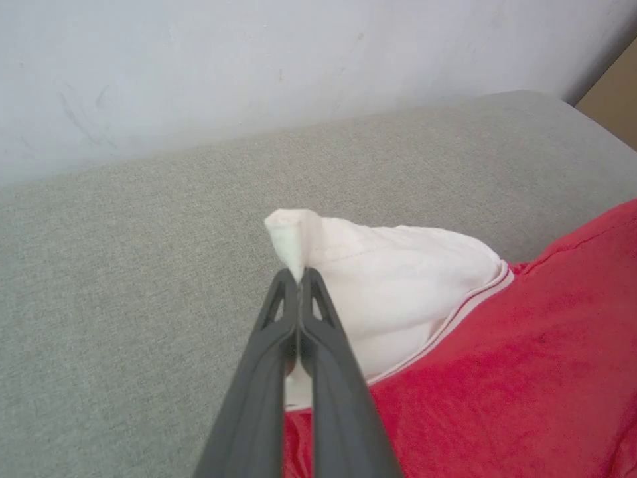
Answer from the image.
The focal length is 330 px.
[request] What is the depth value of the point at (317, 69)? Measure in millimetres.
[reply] That's 475 mm.
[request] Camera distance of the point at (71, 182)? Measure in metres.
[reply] It's roughly 0.283 m from the lens.
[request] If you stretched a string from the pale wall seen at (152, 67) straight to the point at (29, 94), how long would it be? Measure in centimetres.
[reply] They're about 12.7 cm apart.
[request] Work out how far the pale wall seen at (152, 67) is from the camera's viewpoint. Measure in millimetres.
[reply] It's 357 mm away.
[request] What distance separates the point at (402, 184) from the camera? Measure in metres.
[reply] Estimated at 0.333 m.
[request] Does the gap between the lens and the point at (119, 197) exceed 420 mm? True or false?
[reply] false
